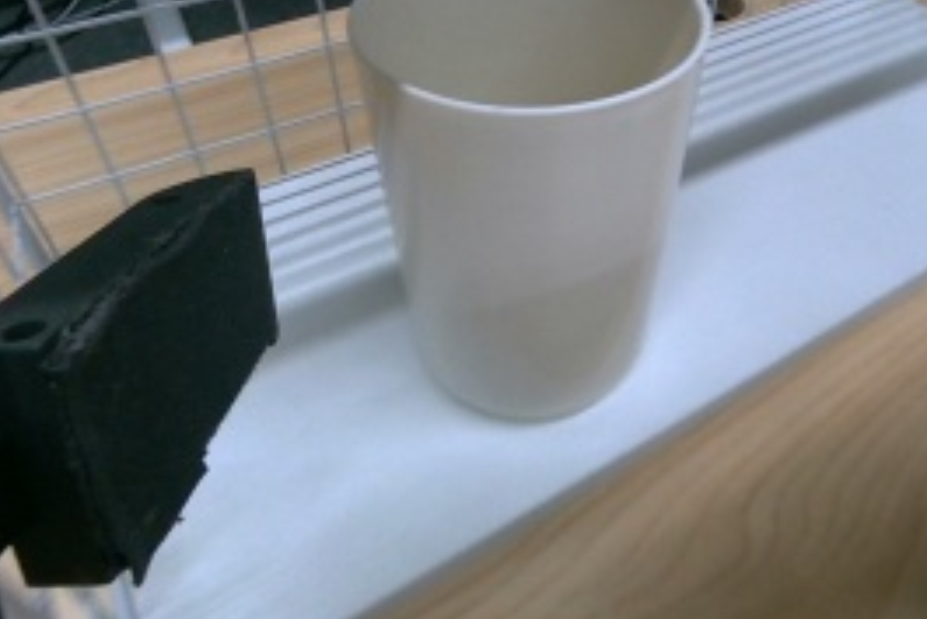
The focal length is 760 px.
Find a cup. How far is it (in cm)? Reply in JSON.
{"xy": [529, 36], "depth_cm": 18.9}
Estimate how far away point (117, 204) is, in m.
0.28
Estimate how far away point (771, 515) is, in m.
0.20
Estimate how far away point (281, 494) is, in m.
0.18
